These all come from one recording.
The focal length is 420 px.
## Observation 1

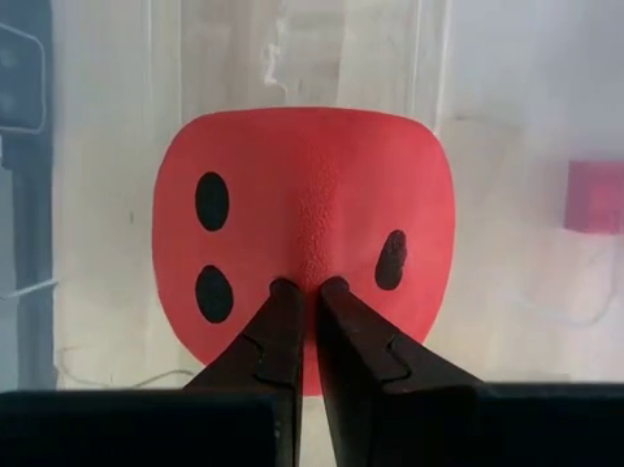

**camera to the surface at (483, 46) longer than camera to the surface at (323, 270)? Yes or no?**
yes

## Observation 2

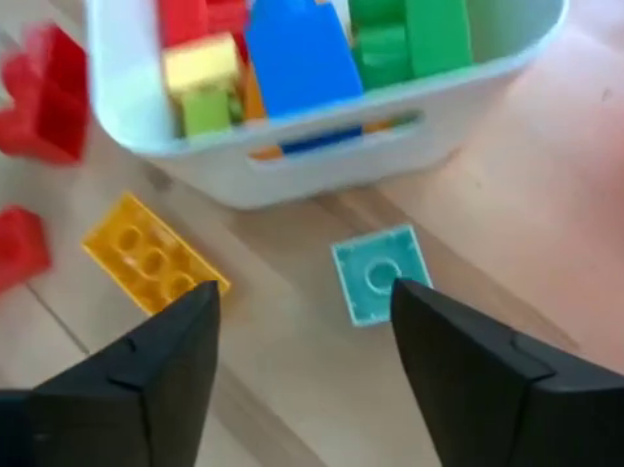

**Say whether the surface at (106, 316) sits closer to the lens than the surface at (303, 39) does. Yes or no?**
no

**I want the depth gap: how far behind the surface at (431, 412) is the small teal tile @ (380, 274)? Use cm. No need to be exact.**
Around 8 cm, I think.

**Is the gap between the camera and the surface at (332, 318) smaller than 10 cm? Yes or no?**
no

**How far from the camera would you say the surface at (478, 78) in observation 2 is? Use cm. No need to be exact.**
Roughly 11 cm from the viewpoint.

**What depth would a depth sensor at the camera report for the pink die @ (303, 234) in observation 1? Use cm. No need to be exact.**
10 cm or so.

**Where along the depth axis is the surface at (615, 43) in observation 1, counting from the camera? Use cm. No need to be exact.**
About 20 cm.

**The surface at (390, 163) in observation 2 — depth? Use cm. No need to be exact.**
About 17 cm.

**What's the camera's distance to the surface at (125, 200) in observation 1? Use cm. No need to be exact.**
It's roughly 21 cm from the lens.

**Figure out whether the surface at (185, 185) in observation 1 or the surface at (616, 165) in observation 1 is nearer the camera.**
The surface at (185, 185) in observation 1, it seems.

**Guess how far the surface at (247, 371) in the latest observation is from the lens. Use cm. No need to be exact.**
About 18 cm.

